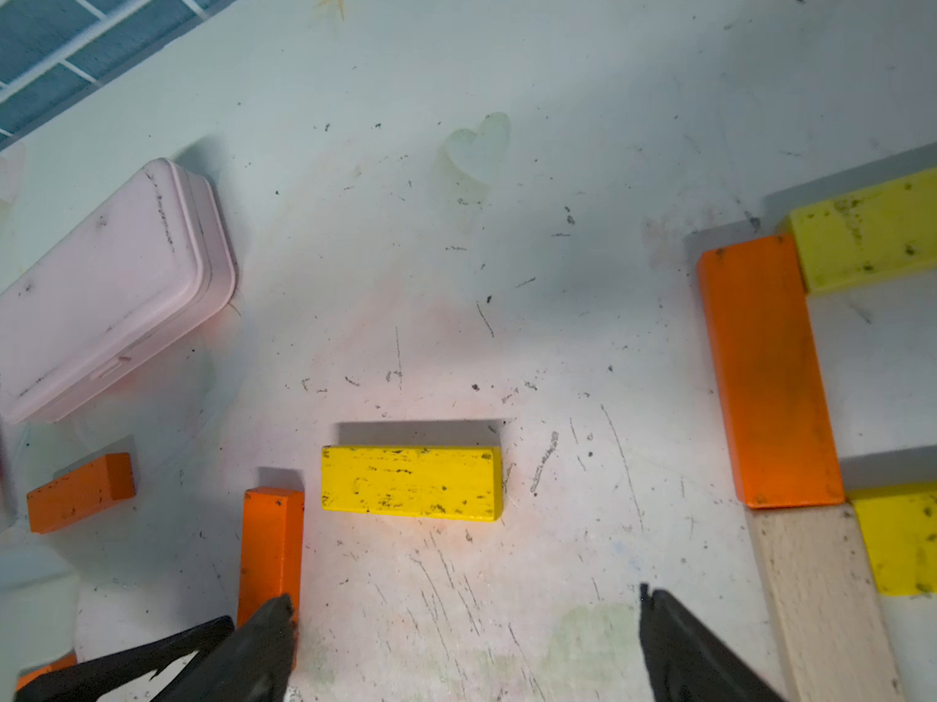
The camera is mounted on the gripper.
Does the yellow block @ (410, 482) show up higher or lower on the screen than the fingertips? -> Higher
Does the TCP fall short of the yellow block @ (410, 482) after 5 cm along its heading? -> Yes
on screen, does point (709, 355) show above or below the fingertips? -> Above
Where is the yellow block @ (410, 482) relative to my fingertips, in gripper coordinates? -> Left: 2.3 cm; down: 3.9 cm; forward: 8.8 cm
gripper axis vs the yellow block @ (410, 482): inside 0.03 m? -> No
